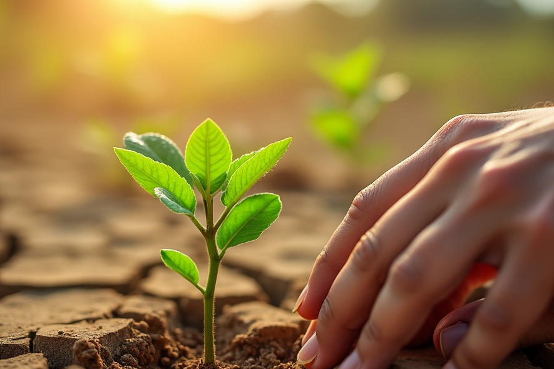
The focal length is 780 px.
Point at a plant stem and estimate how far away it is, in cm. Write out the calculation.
Location: (210, 286)
Endpoints: (209, 363), (210, 198)
Apparent size = √((210 - 209)² + (363 - 198)²) = 165 px
Physical size ≈ 6.4 cm
Depth = focal length · physical size / apparent size = 780 · 6.4 / 165 = 30.3 cm
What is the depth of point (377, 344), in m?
0.269
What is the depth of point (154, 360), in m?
0.329
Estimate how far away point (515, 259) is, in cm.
24.8
